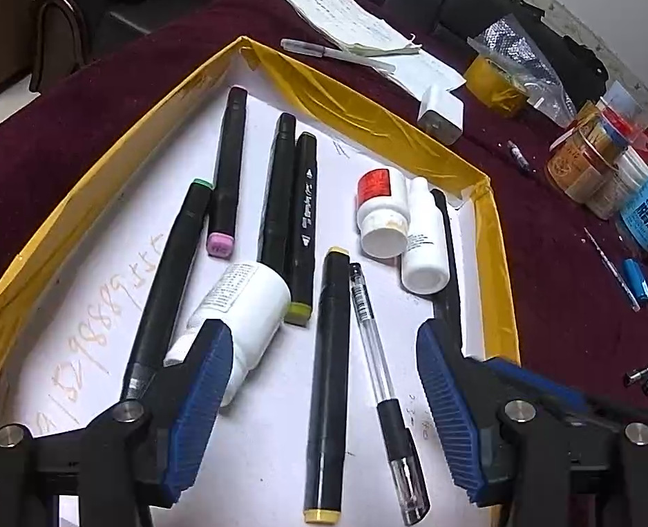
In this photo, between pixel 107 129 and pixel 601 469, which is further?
pixel 107 129

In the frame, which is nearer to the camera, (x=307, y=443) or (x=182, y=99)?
(x=307, y=443)

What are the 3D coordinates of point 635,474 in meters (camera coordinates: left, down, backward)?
(-0.057, 0.041, -0.056)

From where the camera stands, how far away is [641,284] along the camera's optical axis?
467 millimetres

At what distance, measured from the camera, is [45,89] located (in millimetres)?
1119

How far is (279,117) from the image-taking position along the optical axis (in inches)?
11.64

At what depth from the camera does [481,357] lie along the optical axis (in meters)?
0.245

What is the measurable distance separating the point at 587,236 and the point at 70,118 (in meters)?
0.576

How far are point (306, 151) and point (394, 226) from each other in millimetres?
81

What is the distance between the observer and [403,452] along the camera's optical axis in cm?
19.1

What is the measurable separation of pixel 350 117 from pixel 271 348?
197 mm

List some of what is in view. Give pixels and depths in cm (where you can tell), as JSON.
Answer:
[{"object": "red-labelled bottle", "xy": [381, 208], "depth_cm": 25.6}, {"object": "clear gel pen", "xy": [387, 395]}, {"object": "yellow-edged tray", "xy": [497, 250], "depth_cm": 27.8}, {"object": "maroon-covered table", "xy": [587, 208], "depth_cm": 55.6}, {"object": "slimmer white bottle", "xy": [425, 243], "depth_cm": 26.0}]

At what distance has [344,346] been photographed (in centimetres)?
20.6

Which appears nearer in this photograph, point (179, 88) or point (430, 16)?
point (179, 88)

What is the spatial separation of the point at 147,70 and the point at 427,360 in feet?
0.910

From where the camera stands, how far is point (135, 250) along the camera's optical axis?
193mm

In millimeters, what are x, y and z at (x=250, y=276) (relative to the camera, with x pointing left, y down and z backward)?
(31, 6, -180)

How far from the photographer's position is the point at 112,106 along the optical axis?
234 millimetres
